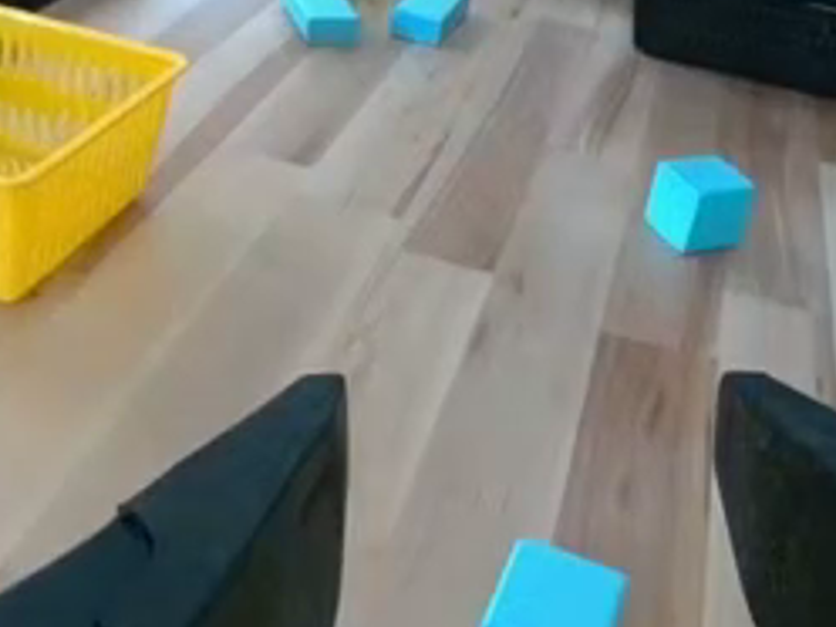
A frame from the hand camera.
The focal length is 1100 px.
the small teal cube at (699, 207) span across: 4.2 cm
